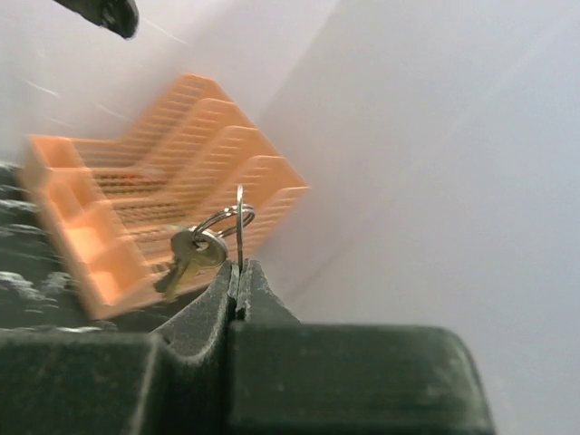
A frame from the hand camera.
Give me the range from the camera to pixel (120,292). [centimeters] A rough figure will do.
63 centimeters.
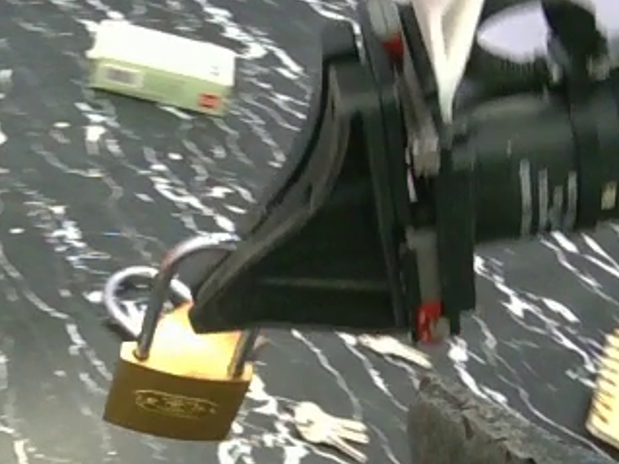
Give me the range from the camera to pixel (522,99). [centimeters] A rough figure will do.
27 centimeters.
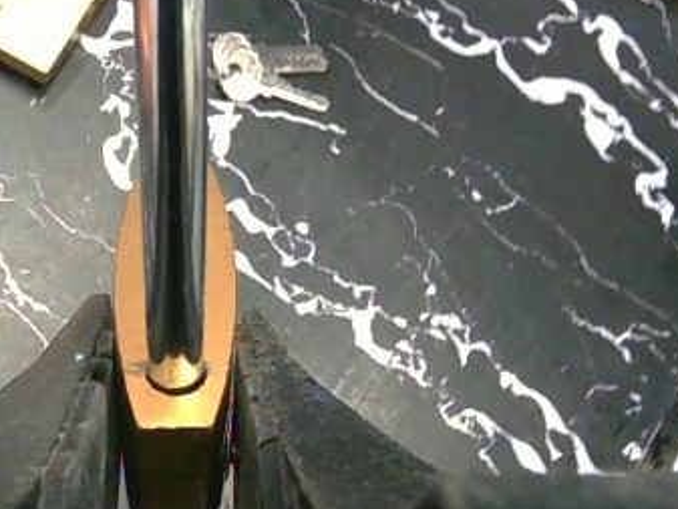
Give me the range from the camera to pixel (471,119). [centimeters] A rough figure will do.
35 centimeters.
